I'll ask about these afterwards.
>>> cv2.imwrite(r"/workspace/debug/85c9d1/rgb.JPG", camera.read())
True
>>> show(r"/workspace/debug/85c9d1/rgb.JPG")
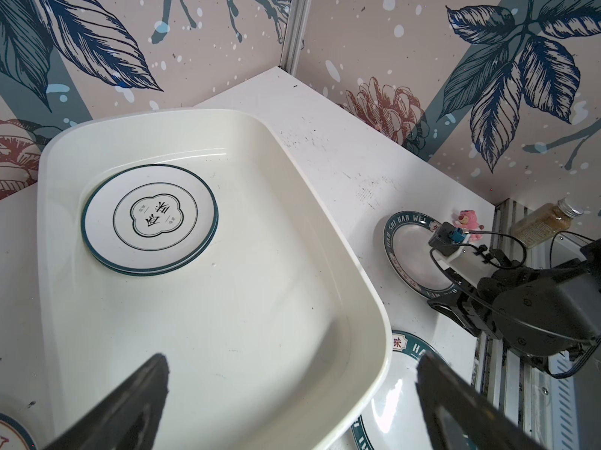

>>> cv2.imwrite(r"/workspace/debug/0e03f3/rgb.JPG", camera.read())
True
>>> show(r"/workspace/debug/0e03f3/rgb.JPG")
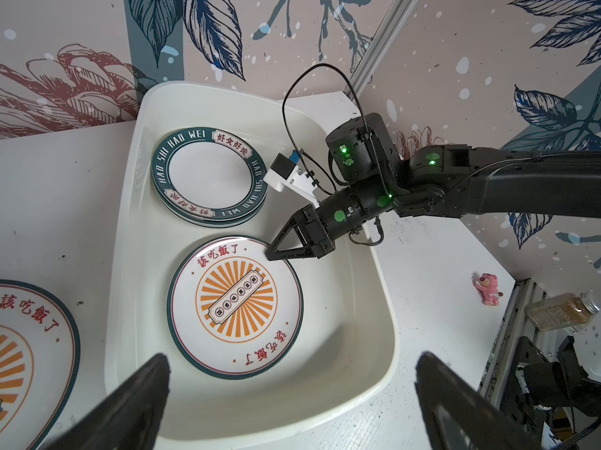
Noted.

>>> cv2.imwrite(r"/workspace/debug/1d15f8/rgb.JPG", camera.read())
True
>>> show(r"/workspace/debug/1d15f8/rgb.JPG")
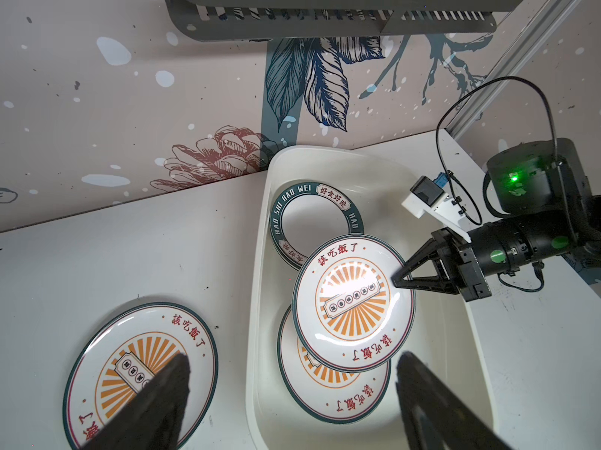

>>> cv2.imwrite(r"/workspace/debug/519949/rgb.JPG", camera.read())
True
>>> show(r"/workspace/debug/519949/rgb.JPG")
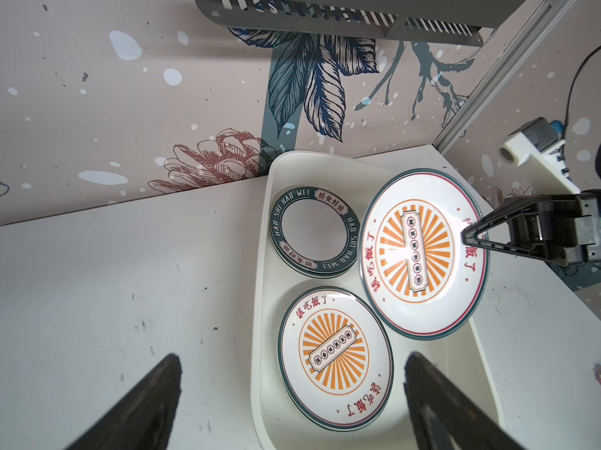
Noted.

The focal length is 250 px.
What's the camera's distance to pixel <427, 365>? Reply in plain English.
It's about 8.6 cm away.
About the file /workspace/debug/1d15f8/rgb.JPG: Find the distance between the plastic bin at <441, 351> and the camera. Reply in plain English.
Its depth is about 41.9 cm.
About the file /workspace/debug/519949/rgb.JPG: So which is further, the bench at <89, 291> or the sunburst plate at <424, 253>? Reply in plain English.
The bench is more distant.
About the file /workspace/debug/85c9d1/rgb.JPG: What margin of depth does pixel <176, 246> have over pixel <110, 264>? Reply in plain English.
About 5.0 cm further away.
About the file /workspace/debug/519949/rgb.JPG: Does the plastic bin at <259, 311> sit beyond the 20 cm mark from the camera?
Yep.
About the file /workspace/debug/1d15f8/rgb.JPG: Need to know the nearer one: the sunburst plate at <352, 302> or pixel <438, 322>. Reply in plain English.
The sunburst plate at <352, 302>, by the look of it.
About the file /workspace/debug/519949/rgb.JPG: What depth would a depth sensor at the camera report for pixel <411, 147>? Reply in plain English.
The camera is 82.4 cm from pixel <411, 147>.
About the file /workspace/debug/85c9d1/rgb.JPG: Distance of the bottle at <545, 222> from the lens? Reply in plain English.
55.5 cm or so.
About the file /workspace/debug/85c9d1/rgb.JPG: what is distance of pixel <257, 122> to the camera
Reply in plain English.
Somewhere near 44.8 cm.
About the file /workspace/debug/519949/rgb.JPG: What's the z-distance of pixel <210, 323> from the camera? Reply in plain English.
37.7 cm or so.
